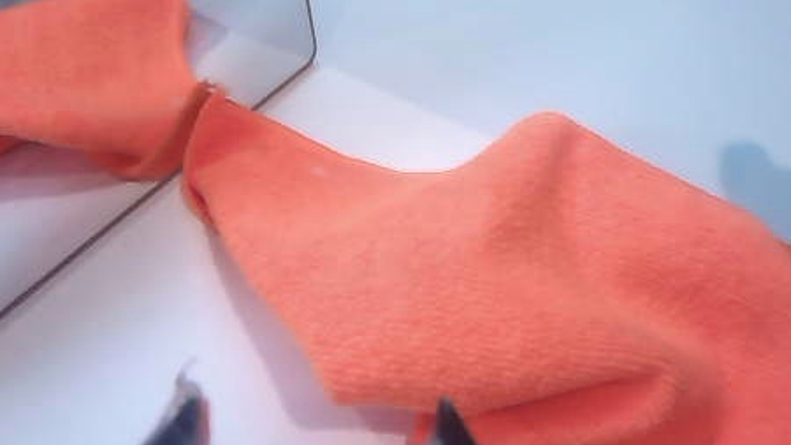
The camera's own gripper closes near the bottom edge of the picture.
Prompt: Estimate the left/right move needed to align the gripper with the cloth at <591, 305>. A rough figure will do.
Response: Roughly 68 mm right for the cloth at <591, 305>.

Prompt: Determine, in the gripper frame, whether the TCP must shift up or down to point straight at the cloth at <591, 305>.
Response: The gripper should go down.

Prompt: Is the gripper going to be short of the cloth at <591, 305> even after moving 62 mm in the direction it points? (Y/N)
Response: Y

